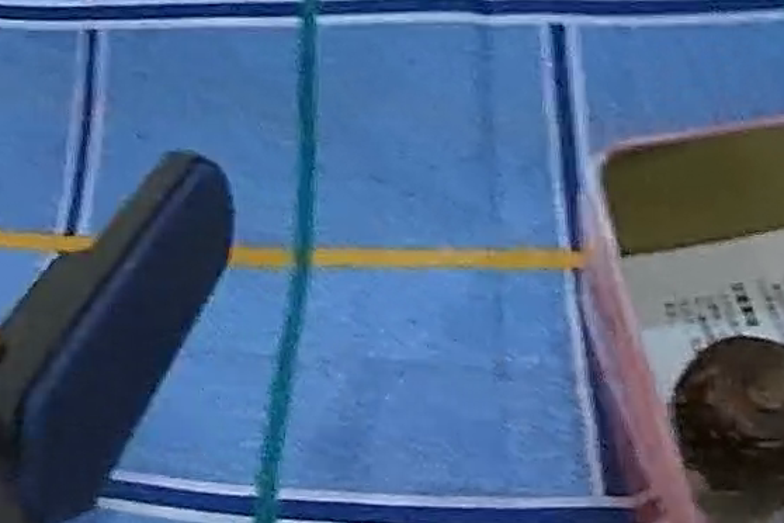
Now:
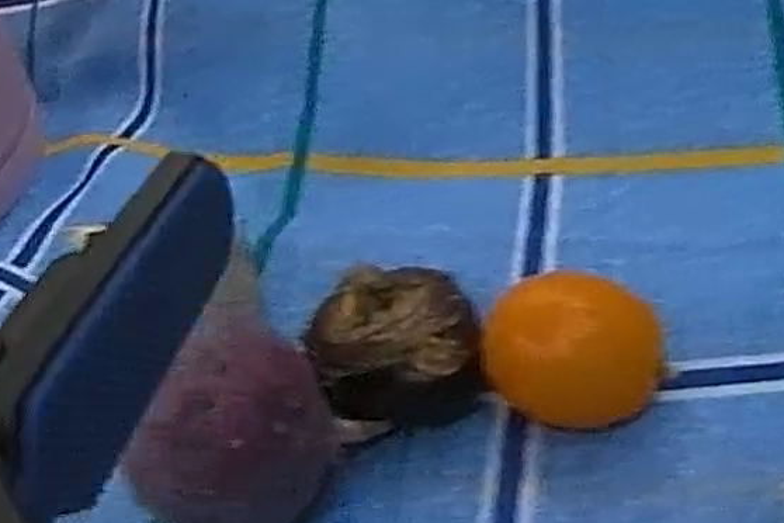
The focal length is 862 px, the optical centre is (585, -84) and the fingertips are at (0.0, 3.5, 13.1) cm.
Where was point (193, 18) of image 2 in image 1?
out of view
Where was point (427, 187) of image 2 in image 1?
out of view
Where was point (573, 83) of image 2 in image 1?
[107, 159]
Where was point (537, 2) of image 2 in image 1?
[85, 70]
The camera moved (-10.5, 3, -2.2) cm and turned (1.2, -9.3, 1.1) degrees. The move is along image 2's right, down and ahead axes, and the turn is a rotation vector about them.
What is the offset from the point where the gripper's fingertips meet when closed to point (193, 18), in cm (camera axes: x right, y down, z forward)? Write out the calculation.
Match in image 1: out of view, so can't triangulate
Depth ≈ 29.9 cm
Right of the camera ≈ -14.8 cm
Down from the camera ≈ 3.8 cm
From the fingertips = (right, down, depth) − fingertips = (-14.8, 3.8, 29.9) − (0.0, 3.5, 13.1) = (-14.8, 0.3, 16.8) cm
Between the fingers? no
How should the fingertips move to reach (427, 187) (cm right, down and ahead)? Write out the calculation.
Match in image 1: out of view, so can't triangulate
Depth ≈ 24.9 cm
Right of the camera ≈ -4.8 cm
Down from the camera ≈ 8.2 cm
From the fingertips = (right, down, depth) − fingertips = (-4.8, 8.2, 24.9) − (0.0, 3.5, 13.1) = (-4.8, 4.7, 11.8) cm
Between the fingers? no
